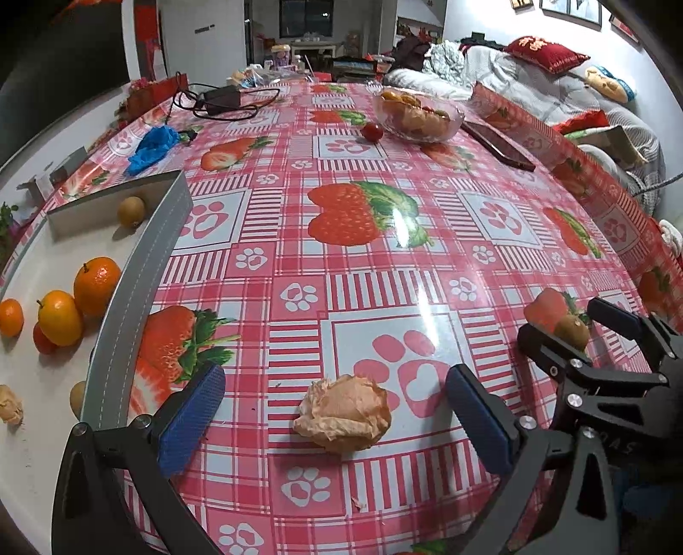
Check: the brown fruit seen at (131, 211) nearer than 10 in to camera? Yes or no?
yes

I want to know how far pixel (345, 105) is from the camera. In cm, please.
The depth is 36.7 cm.

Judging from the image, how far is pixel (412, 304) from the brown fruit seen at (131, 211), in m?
Around 0.214 m, point to point.

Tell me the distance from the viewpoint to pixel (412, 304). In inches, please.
Close to 5.3 in.

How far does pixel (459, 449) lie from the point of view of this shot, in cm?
About 9.0 cm from the camera.

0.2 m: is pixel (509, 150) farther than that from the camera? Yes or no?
yes

